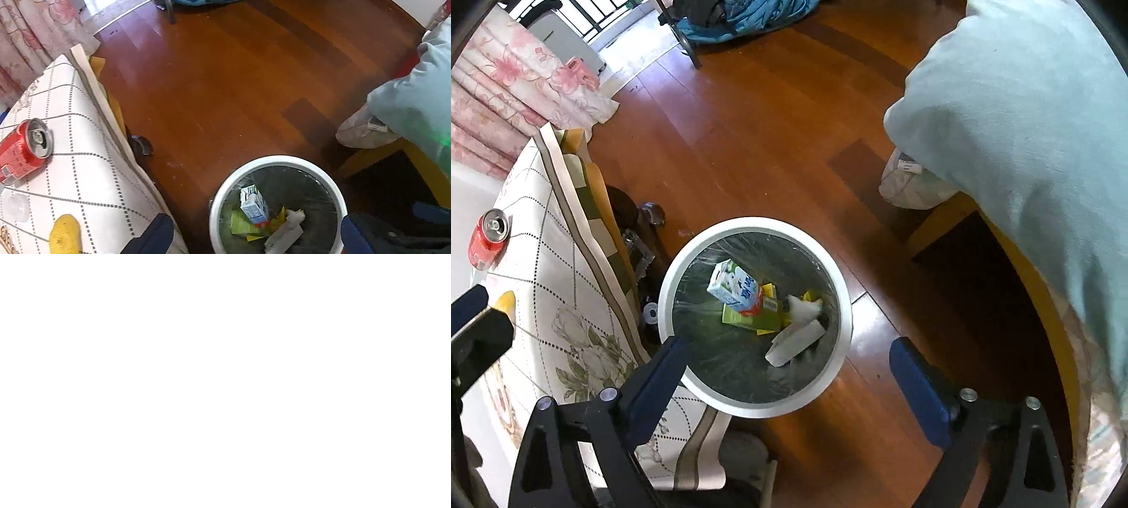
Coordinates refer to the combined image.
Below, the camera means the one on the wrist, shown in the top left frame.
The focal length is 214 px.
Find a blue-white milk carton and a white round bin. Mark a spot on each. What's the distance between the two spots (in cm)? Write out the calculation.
Blue-white milk carton: at (254, 202), depth: about 40.4 cm
White round bin: at (219, 252), depth: about 32.4 cm
Offset in the image plane: about 8.8 cm
Depth offset = 40.4 - 32.4 = 8.0 cm
Total distance = sqrt(offset in the image plane^2 + depth offset^2) = sqrt(8.8^2 + 8.0^2) = 11.9 cm
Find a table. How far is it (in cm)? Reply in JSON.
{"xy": [91, 182], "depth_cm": 18.3}
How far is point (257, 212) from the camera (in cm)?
41.6
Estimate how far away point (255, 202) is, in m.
0.406
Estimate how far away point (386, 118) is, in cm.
29.9
